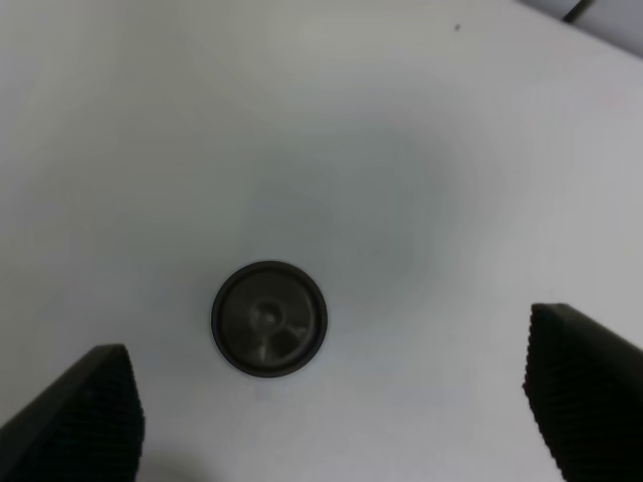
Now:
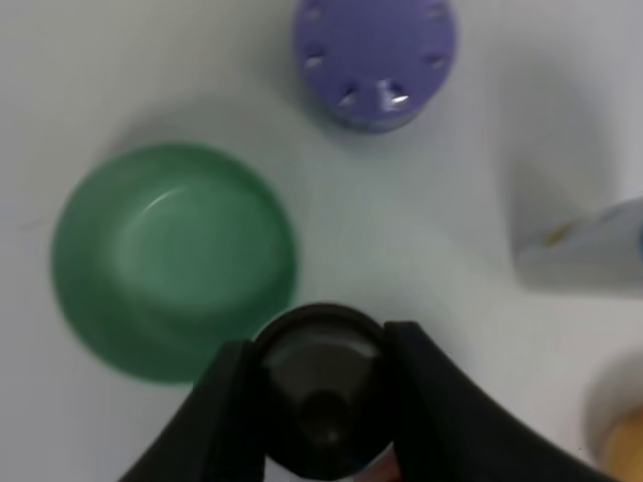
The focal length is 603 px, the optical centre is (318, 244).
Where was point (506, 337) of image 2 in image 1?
out of view
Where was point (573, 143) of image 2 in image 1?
out of view
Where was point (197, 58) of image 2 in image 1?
out of view
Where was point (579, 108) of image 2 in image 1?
out of view
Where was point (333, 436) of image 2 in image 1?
moved
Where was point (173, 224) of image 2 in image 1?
out of view
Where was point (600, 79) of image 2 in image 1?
out of view
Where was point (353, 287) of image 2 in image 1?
out of view
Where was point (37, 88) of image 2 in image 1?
out of view
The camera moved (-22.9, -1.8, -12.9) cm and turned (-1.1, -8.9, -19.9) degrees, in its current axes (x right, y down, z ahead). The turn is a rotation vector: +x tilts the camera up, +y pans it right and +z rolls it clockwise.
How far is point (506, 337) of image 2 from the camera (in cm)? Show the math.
Same point in image 1: out of view, so can't triangulate
Depth ≈ 32.1 cm
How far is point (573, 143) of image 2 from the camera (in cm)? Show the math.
Same point in image 1: out of view, so can't triangulate
Depth ≈ 33.1 cm
